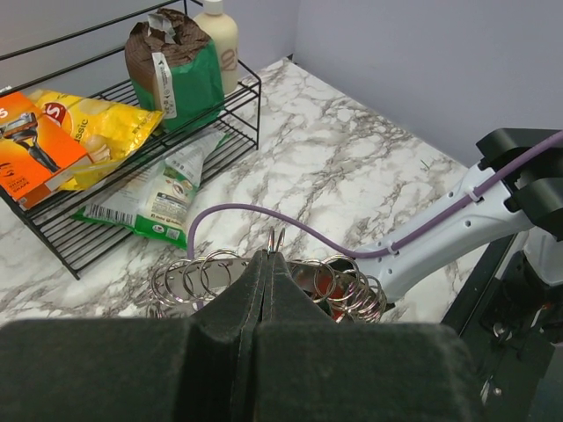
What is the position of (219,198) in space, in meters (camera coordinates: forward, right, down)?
(0.668, -0.125, -0.033)

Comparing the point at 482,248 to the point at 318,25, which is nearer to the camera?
the point at 482,248

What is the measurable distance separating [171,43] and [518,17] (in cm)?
62.5

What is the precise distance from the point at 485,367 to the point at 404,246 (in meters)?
0.327

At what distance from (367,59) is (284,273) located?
2.942 ft

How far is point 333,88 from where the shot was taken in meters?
0.936

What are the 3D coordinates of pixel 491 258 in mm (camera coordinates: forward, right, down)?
(658, 399, 84)

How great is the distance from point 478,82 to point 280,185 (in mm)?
484

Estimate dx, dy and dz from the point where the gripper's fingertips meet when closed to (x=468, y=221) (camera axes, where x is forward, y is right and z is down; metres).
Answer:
(0.161, 0.174, -0.013)

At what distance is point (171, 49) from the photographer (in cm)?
46.8

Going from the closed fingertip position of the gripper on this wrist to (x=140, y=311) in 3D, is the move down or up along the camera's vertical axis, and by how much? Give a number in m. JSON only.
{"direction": "down", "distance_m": 0.129}

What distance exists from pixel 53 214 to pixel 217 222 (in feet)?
0.883

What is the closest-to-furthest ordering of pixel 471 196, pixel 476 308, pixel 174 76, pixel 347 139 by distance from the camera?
pixel 471 196 < pixel 174 76 < pixel 476 308 < pixel 347 139

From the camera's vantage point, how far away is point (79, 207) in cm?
53.6

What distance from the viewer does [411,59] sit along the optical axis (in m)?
0.802

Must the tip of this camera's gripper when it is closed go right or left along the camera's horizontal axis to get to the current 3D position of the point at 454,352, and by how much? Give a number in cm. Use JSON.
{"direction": "right", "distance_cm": 2.2}

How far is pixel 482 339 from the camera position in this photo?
0.558 metres

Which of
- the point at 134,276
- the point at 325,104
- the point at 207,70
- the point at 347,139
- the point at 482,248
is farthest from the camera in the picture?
the point at 325,104

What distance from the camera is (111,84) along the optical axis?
625mm

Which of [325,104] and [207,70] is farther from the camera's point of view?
[325,104]

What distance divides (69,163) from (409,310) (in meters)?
0.553

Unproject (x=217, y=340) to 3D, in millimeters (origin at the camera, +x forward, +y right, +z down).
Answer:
(41, -8, 15)

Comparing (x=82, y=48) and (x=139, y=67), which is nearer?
(x=139, y=67)

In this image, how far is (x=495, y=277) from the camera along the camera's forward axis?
2.078 ft

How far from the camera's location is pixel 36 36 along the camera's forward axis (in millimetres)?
502

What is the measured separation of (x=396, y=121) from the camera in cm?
91.7

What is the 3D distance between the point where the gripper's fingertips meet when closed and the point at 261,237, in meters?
0.480
